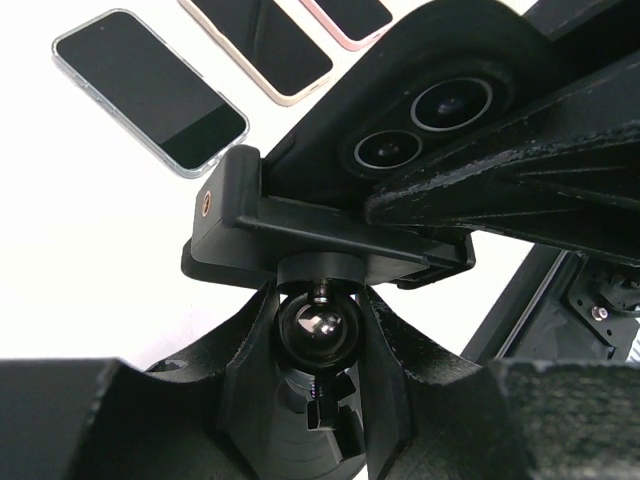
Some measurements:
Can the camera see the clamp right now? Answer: Yes.
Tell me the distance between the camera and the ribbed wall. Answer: No ribbed wall visible.
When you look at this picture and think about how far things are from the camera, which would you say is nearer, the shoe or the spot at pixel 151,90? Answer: No shoe in this image.
